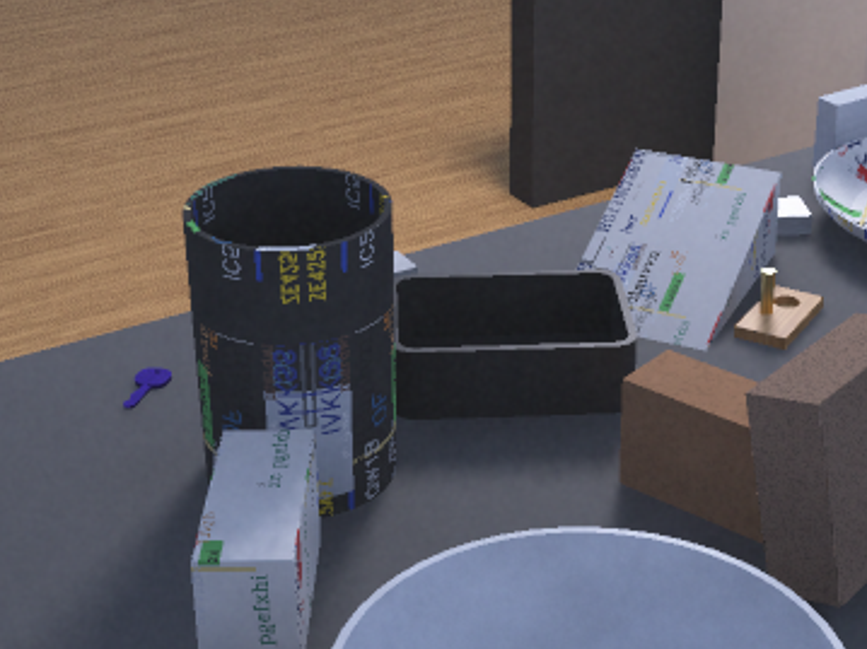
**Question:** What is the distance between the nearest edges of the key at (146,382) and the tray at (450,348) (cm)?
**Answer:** 13.9

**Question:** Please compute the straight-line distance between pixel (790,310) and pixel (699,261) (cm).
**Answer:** 7.2

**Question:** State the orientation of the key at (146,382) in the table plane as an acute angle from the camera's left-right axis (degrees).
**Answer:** 72

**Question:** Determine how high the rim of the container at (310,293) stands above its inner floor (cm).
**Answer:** 16.4

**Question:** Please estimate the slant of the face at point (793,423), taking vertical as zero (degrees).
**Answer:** 0

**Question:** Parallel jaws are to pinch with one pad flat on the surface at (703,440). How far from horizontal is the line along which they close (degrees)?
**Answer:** 0

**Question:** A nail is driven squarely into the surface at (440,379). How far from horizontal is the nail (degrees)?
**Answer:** 0

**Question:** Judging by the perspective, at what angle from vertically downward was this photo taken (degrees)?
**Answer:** 62

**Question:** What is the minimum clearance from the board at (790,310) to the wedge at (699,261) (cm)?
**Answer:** 1.1

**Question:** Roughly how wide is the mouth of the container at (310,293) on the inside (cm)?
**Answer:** 10.5

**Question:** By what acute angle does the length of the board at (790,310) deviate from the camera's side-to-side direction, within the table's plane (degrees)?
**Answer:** 58

